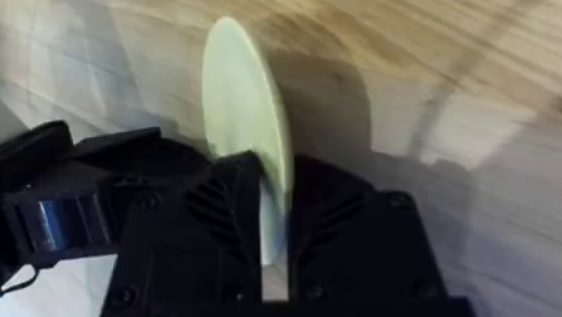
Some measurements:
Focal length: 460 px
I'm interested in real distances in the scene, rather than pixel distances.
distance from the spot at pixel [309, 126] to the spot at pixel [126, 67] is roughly 0.157 metres
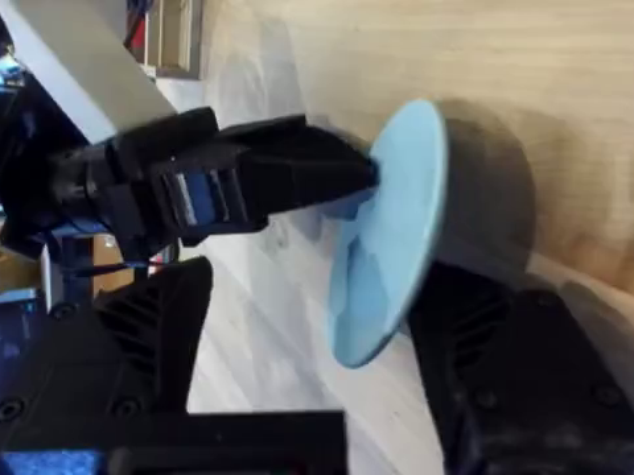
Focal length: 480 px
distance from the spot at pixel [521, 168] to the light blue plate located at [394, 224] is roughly 0.051 metres
